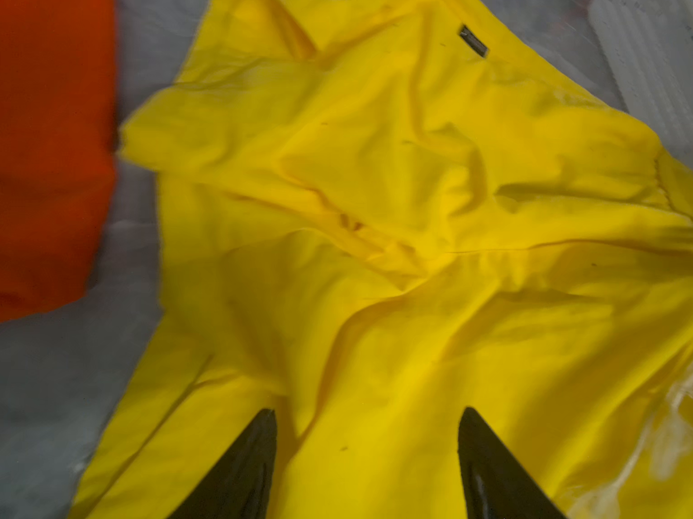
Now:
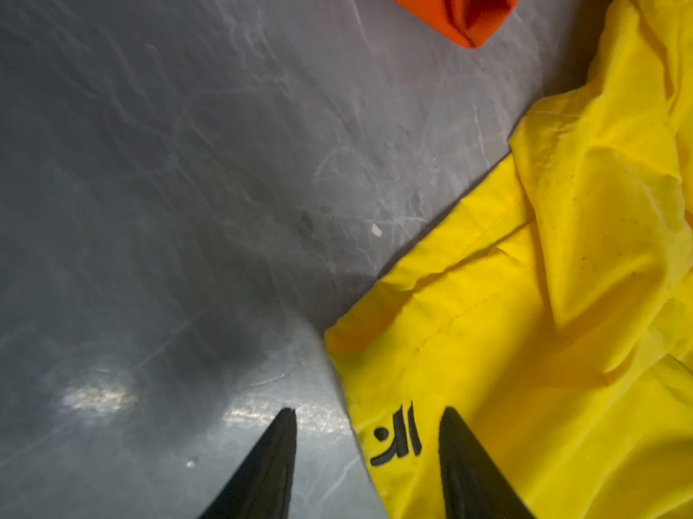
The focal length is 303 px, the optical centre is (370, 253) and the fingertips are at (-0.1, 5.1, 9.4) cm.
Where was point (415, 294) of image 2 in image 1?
[108, 493]
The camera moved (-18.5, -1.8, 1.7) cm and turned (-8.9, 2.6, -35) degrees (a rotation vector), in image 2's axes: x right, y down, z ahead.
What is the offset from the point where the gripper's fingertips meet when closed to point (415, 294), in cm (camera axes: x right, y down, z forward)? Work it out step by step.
Match in image 1: (108, 493)
Lens distortion: small
Corrected for the turn = (108, 493) rotated by (8.9, -2.6, 35) degrees = (24, 250)
Shift in x = 24 − 415 = -391 px
Pixels from centre = 24 − 370 = -346 px
Depth = (focal length × move right − pixels from centre × move ahead) ÷ shift = (303 × (-18.5) − (-346) × 1.7) ÷ (-391) = (-5605.5 − (-588.2)) ÷ (-391) = -5017.3 ÷ (-391) = 12.8 cm
Right of the camera = (x − centre x) × depth ÷ focal length = (415 − 370) × 12.8 ÷ 303 = 1.9 cm
Down from the camera = (y − centre y) × depth ÷ focal length = (294 − 253) × 12.8 ÷ 303 = 1.7 cm
From the fingertips = (right, down, depth) − fingertips = (1.9, 1.7, 12.8) − (-0.1, 5.1, 9.4) = (2.0, -3.4, 3.4) cm
Between the fingers? no
